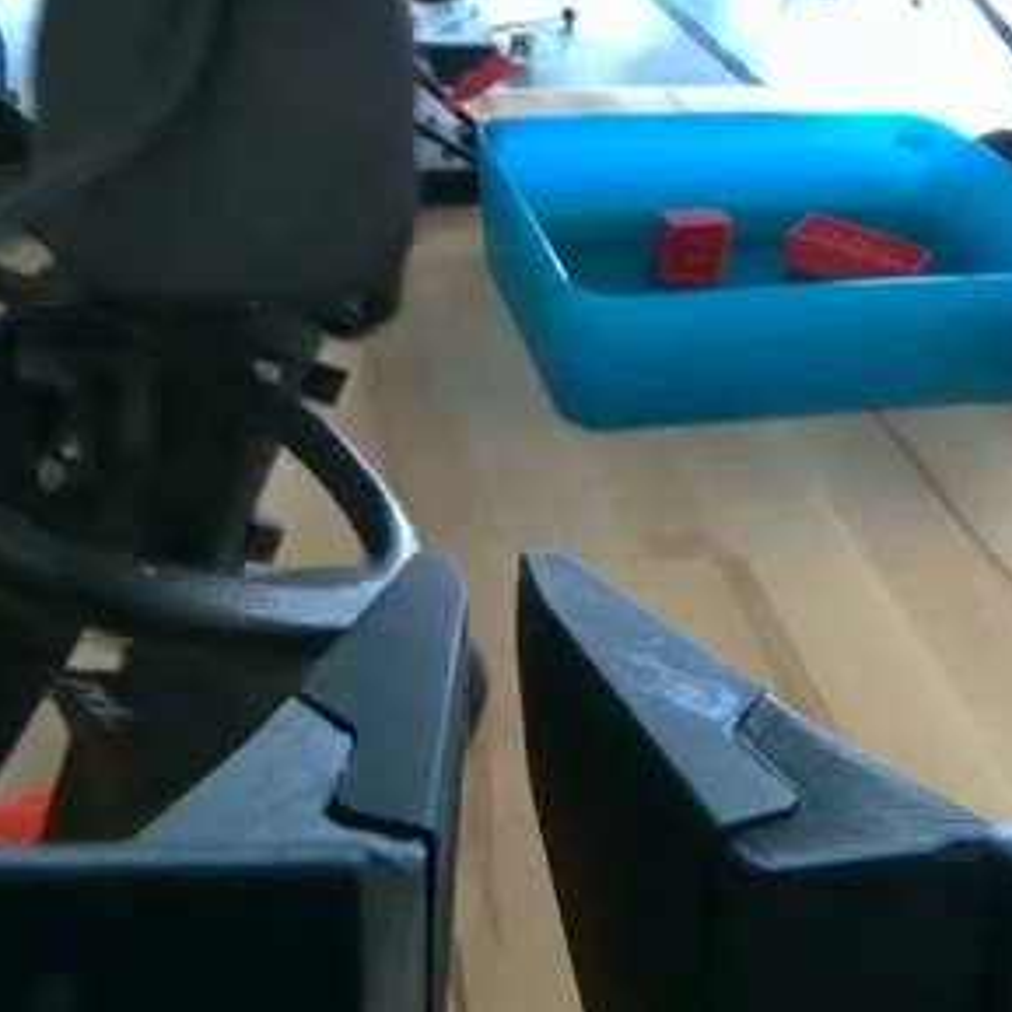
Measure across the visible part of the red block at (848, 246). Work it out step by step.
Real size ≈ 6.6 cm
Endpoints: (786, 246), (922, 246)
Size in the image = 922 - 786 = 136 px
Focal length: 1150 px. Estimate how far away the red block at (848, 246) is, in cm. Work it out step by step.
Depth = focal length * real size / size in the image = 1150 * 6.6 / 136 = 55.8 cm
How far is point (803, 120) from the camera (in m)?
0.600
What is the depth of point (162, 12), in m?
0.167
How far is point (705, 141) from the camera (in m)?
0.595
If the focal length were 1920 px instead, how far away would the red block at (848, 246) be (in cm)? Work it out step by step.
Depth = focal length * real size / size in the image = 1920 * 6.6 / 136 = 93.2 cm
